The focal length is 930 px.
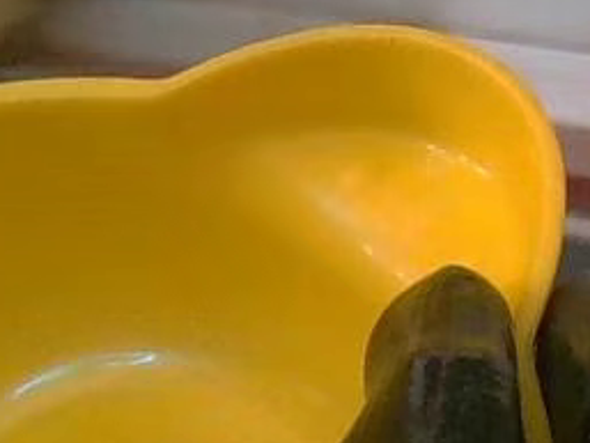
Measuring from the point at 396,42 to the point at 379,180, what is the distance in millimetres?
22

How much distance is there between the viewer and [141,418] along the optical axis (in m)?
0.140

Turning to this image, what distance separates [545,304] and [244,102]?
0.054 m

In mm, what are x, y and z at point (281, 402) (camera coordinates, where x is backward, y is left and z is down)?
(-140, 2, 27)

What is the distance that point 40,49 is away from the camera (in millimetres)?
491

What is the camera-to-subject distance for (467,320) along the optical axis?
0.078 m

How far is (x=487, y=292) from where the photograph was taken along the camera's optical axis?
8.5cm

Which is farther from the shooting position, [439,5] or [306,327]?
[439,5]

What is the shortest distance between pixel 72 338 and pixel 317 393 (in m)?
0.037

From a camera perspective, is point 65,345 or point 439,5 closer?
point 65,345

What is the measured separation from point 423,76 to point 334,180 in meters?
0.021

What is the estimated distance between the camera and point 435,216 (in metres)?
0.129

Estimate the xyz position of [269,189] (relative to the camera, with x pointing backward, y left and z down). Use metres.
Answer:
(-0.135, 0.003, -0.005)

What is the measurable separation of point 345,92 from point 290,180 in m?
0.016

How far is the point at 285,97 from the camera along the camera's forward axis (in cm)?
12.7

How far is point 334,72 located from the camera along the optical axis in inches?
4.85

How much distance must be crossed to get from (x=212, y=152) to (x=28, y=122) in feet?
0.077

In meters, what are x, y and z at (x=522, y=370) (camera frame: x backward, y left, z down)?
(-0.084, -0.021, 0.014)

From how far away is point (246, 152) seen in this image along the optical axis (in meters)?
0.133

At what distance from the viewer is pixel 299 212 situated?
13.5 cm
